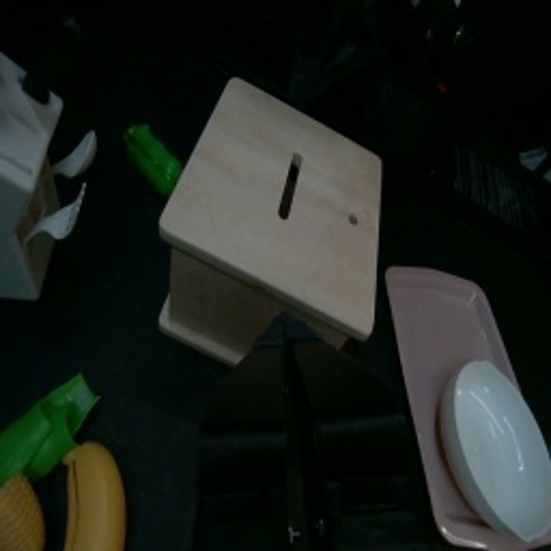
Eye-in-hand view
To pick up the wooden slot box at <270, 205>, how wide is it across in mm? My estimate is 148 mm.
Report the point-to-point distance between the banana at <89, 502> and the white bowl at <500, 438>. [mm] Around 349 mm.
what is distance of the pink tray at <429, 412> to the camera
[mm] 328 mm or so.
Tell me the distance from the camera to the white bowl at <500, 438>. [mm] It's 319 mm away.
